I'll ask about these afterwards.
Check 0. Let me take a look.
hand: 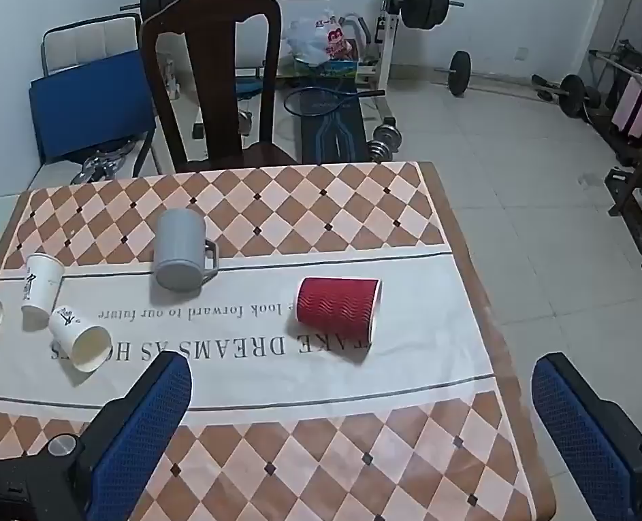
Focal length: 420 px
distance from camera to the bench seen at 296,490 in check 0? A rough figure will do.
The depth is 47 centimetres.
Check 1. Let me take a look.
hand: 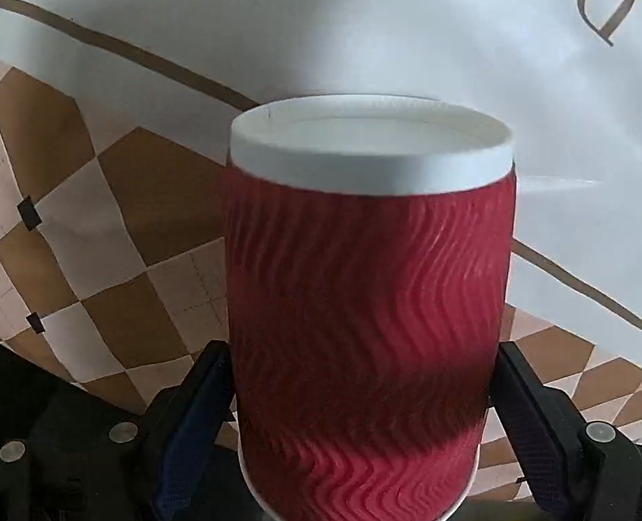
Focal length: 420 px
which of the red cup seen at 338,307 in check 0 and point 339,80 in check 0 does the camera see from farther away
Point 339,80 in check 0.
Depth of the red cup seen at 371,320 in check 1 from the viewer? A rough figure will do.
Its depth is about 7 centimetres.
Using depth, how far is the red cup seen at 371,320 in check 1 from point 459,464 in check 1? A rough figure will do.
Somewhere around 6 centimetres.
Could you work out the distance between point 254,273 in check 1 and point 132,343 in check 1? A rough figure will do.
I get 15 centimetres.
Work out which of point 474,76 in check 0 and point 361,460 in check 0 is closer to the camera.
Point 361,460 in check 0.
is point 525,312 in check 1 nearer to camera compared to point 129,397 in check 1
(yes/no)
yes
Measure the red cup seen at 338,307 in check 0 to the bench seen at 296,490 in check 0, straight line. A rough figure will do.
Somewhere around 25 centimetres.
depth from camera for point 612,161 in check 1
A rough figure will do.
Around 11 centimetres.
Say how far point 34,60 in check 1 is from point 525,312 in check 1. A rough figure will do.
About 21 centimetres, straight-line.
